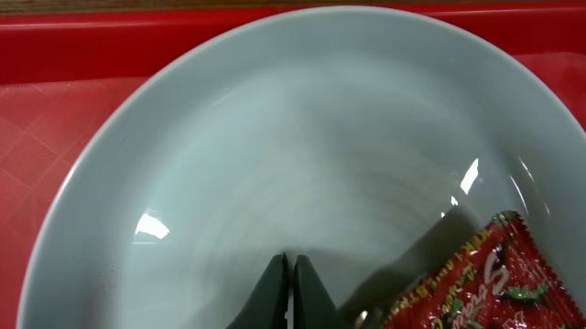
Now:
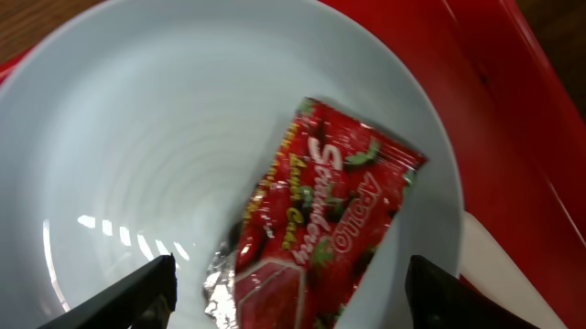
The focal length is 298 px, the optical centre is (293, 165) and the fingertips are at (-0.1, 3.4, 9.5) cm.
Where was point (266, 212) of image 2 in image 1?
[415, 314]
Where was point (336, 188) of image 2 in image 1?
[482, 313]
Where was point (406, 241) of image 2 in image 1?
out of view
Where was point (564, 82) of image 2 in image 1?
out of view
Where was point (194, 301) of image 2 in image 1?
out of view
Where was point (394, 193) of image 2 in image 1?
out of view
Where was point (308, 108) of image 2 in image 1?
[504, 219]
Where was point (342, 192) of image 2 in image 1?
[486, 320]
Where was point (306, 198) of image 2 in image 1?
[453, 313]
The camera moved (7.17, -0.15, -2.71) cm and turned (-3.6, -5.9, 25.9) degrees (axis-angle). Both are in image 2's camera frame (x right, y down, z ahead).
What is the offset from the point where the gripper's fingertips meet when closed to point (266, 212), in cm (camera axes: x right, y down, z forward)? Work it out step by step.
In image 1: (415, 314)
Lens distortion: small
With the camera's turn undone = (415, 314) rotated by (3.6, 5.9, -25.9) degrees = (500, 223)
Parallax in x = 500 - 266 = 234 px
Pixels from centre = 500 - 293 = 207 px
Depth = (focal length * move right - pixels from centre * move ahead) / parallax = (298 * 7.17 - 207 * (-2.71)) / 234 = (2136.66 - (-560.97)) / 234 = 2697.63 / 234 = 11.5 cm
Right of the camera = (x - centre x) * depth / focal length = (266 - 293) * 11.5 / 298 = -1.0 cm
Down from the camera = (y - centre y) * depth / focal length = (212 - 165) * 11.5 / 298 = 1.8 cm
Offset = (right, down, depth) - fingertips = (-1.0, 1.8, 11.5) - (-0.1, 3.4, 9.5) = (-0.9, -1.6, 2.0) cm
Between the fingers? no
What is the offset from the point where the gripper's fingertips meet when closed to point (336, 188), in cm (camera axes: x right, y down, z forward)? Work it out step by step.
In image 1: (482, 313)
Lens distortion: small
With the camera's turn undone = (482, 313) rotated by (3.6, 5.9, -25.9) degrees = (569, 193)
Parallax in x = 569 - 336 = 233 px
Pixels from centre = 569 - 293 = 276 px
Depth = (focal length * move right - pixels from centre * move ahead) / parallax = (298 * 7.17 - 276 * (-2.71)) / 233 = (2136.66 - (-747.96)) / 233 = 2884.62 / 233 = 12.4 cm
Right of the camera = (x - centre x) * depth / focal length = (336 - 293) * 12.4 / 298 = 1.8 cm
Down from the camera = (y - centre y) * depth / focal length = (188 - 165) * 12.4 / 298 = 1.0 cm
Offset = (right, down, depth) - fingertips = (1.8, 1.0, 12.4) - (-0.1, 3.4, 9.5) = (1.9, -2.4, 2.9) cm
Between the fingers? no
